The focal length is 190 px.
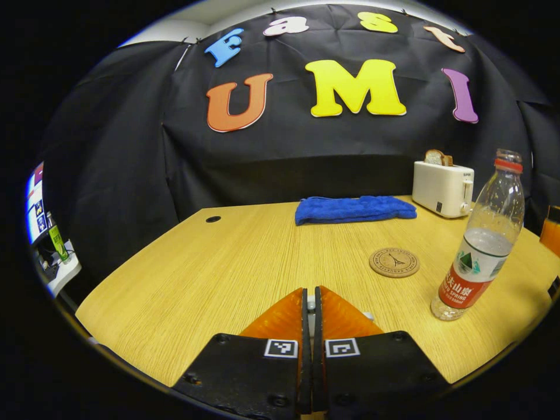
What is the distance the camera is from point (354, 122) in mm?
533

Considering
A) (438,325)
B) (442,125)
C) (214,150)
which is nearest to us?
(438,325)

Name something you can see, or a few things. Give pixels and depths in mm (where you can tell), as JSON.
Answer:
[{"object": "wooden table", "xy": [220, 262], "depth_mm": 331}, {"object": "white toaster", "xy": [442, 187], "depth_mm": 336}, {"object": "clear water bottle", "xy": [480, 251]}, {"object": "folded blue towel", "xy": [354, 209], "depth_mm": 469}, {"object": "round cork coaster", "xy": [394, 262], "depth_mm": 245}]

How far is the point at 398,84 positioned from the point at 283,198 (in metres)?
0.672

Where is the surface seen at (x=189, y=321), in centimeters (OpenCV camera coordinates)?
(-12.9, 16.1, 18.3)

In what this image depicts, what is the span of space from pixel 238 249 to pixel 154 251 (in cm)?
24.6

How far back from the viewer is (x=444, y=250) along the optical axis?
0.238 metres

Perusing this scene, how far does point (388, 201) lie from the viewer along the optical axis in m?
0.490

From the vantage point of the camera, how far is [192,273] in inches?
11.80

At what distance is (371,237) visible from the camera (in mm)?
348

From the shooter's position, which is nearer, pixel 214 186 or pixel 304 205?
pixel 304 205

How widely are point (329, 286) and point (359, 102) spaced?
64.2 centimetres

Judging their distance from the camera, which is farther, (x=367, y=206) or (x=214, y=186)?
(x=214, y=186)

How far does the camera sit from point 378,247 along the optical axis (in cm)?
30.9

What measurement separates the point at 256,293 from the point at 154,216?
2.365 feet

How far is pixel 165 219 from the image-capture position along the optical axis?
0.753 m

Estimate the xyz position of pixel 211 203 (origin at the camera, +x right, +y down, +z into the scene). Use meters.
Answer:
(-0.308, -0.035, 0.794)

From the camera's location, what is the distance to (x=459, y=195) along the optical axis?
0.300 meters
